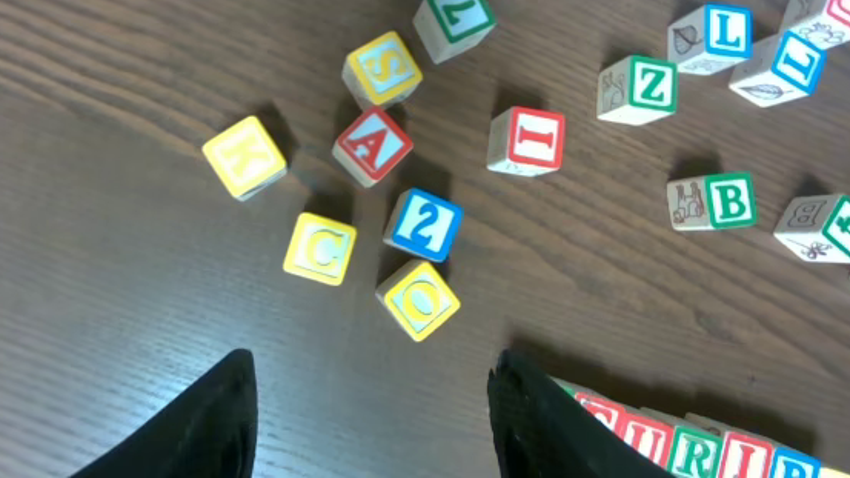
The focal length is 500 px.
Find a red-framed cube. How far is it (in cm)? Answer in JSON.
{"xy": [374, 145], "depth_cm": 25.2}
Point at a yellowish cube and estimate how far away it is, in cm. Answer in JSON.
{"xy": [240, 152], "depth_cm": 24.2}
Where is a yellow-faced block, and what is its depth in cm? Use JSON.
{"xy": [323, 240], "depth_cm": 24.5}
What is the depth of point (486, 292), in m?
0.29
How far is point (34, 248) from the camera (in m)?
0.25
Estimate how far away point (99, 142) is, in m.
0.26
